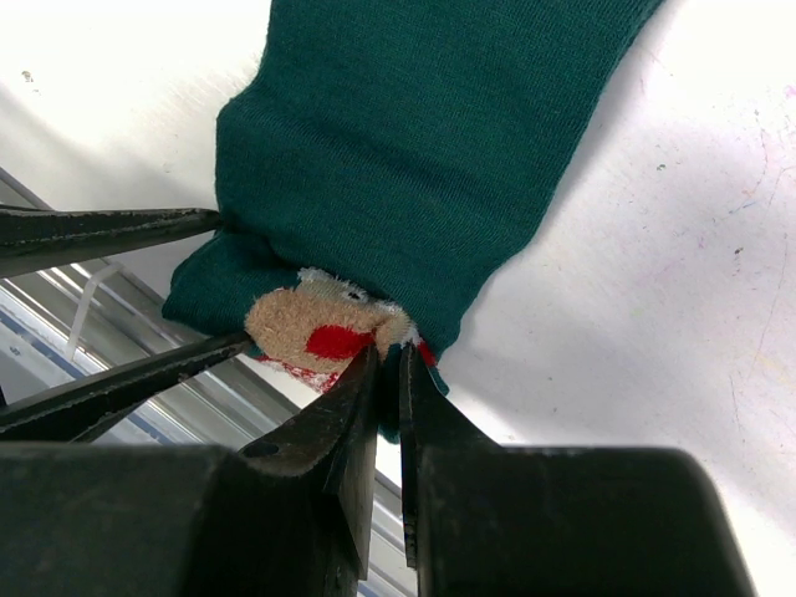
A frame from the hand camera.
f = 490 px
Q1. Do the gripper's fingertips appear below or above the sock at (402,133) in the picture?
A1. Below.

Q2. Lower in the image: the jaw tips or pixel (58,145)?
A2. The jaw tips.

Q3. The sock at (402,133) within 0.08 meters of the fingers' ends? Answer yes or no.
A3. Yes.

